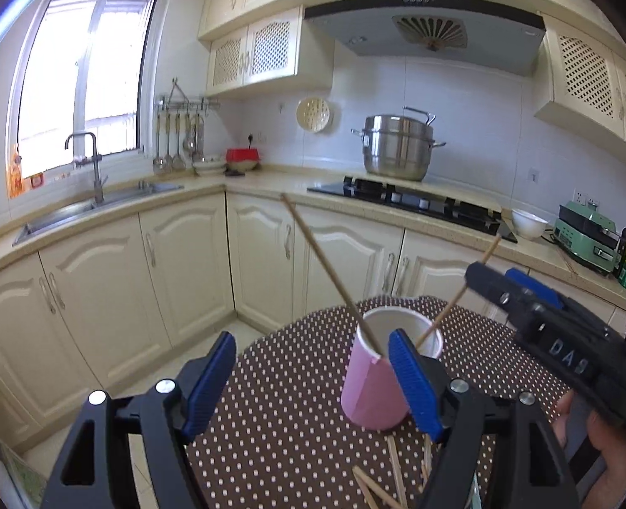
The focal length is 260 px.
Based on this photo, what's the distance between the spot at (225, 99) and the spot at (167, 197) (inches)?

I'd say 40.7 in.

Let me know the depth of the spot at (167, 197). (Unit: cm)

87.0 cm or so.

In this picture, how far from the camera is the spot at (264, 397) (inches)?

I'd estimate 10.0 in.

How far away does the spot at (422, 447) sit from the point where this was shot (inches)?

About 7.5 in from the camera.

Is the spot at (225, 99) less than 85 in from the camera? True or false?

True

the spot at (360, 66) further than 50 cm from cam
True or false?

True

